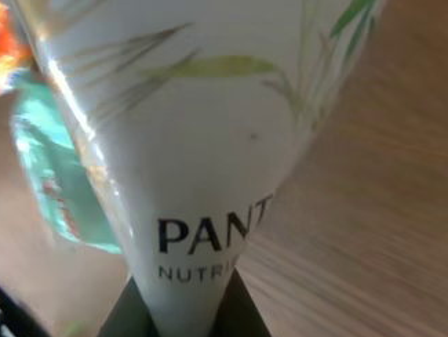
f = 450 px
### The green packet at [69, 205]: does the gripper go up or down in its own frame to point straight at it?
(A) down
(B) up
A

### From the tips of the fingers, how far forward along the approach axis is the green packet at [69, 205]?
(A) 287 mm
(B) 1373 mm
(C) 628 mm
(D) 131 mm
D

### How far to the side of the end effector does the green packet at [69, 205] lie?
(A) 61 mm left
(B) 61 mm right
A

